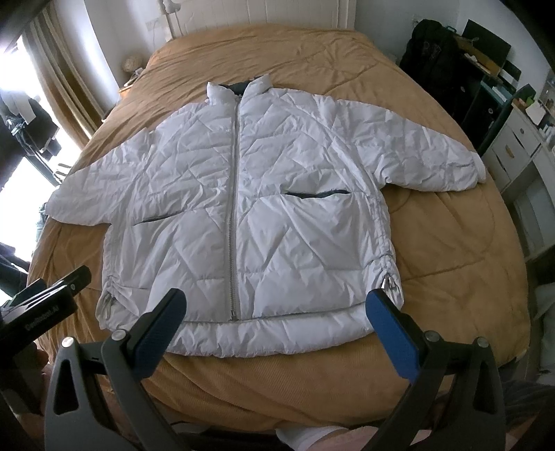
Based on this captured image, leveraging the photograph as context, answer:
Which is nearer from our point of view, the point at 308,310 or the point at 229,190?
the point at 308,310

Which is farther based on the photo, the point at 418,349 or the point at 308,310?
the point at 308,310

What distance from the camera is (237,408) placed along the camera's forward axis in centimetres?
21.9

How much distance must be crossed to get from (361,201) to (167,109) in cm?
68.6

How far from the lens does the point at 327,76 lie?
1.980 ft

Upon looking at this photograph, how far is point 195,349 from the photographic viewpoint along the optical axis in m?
0.254

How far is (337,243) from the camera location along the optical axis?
311 mm

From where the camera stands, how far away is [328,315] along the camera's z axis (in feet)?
0.893

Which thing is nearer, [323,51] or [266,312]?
[266,312]

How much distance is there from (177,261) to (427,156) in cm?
57.5

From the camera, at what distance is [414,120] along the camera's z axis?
47.2 cm

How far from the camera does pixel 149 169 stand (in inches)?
16.89

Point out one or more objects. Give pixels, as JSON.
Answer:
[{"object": "black backpack", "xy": [433, 52]}, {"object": "white headboard", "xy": [263, 13]}]

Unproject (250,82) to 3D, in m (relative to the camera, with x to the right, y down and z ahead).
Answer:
(-0.072, -0.448, 0.531)

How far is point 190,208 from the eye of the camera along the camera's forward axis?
0.371m

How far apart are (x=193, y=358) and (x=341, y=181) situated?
0.381 m

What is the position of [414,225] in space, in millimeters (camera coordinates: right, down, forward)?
(265, -10, 342)

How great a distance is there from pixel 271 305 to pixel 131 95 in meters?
1.124
